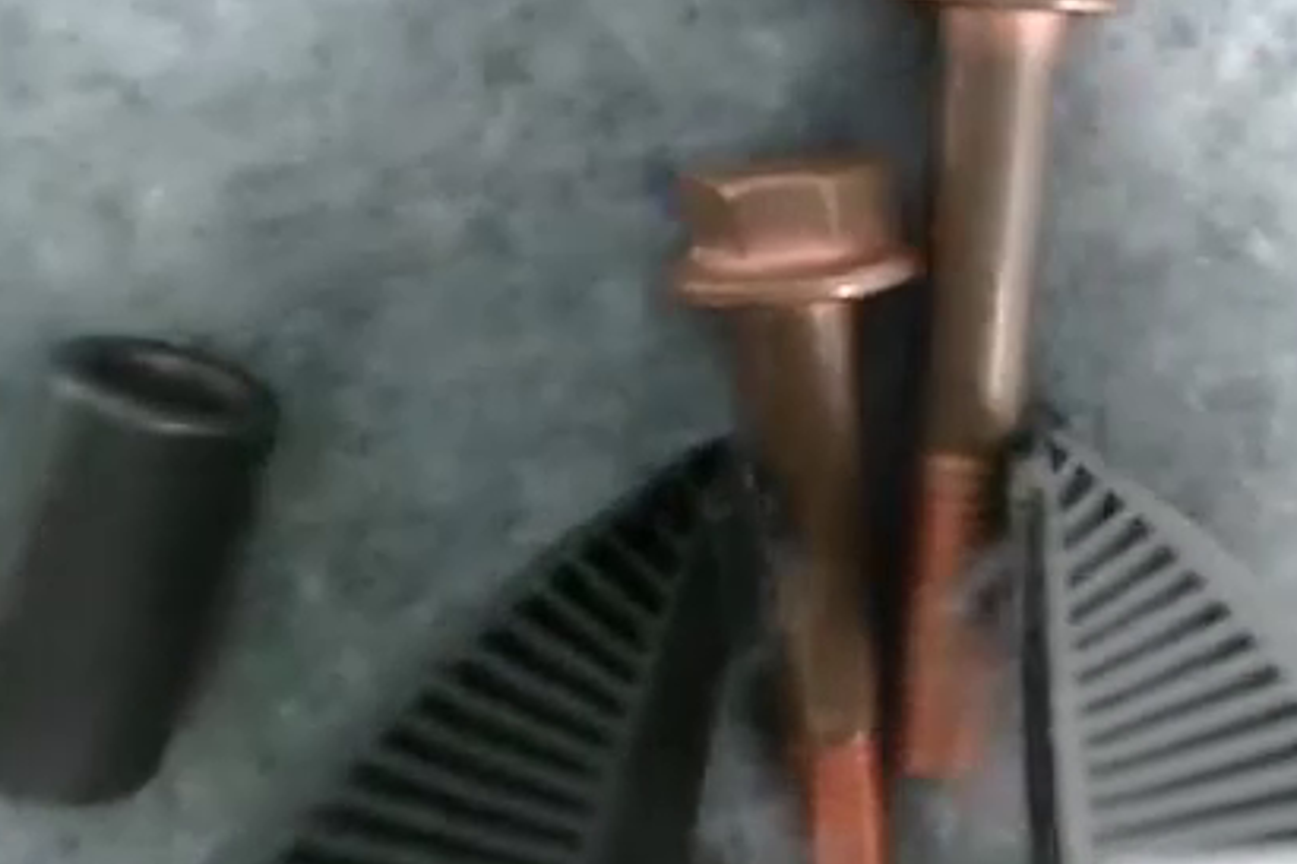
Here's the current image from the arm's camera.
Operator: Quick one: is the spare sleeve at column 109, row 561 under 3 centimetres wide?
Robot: yes
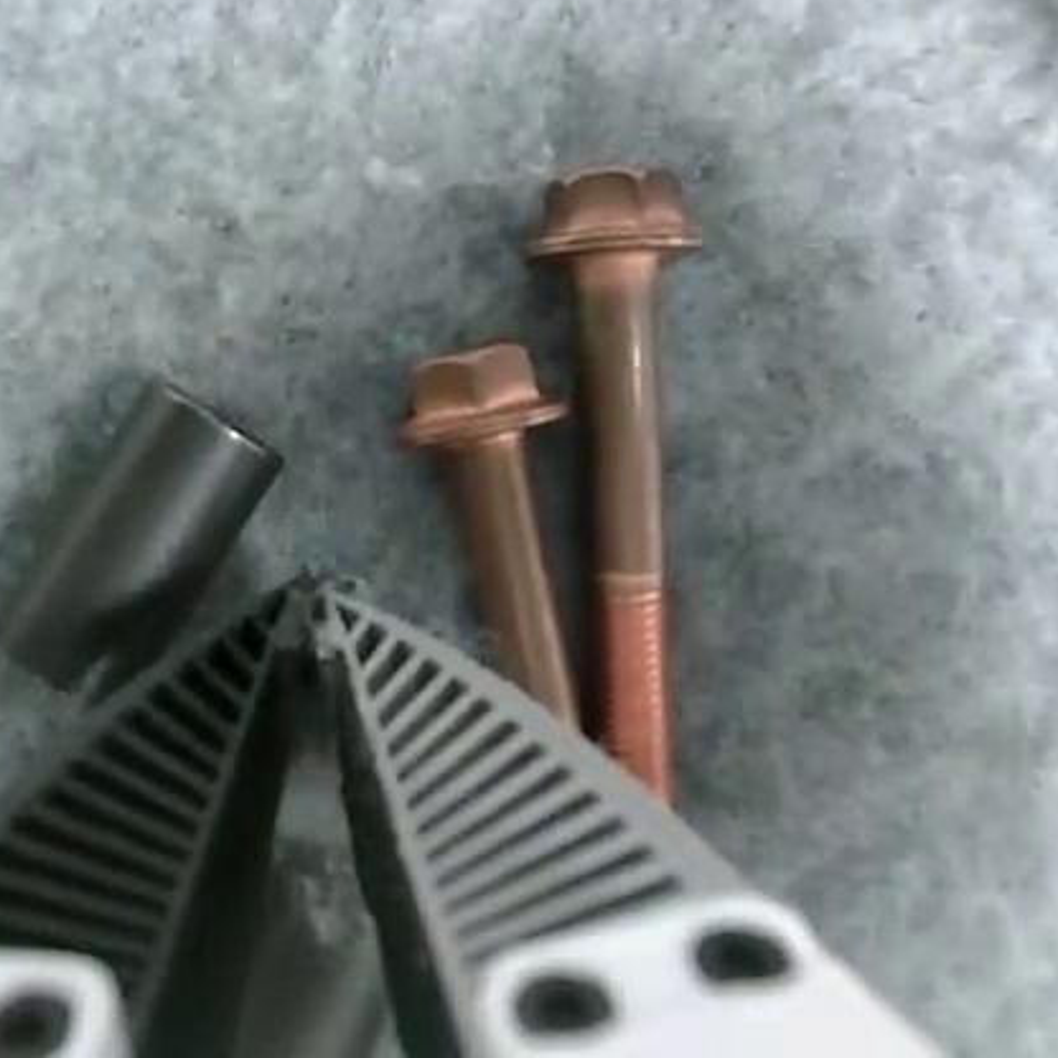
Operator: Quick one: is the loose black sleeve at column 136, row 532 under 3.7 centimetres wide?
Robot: yes
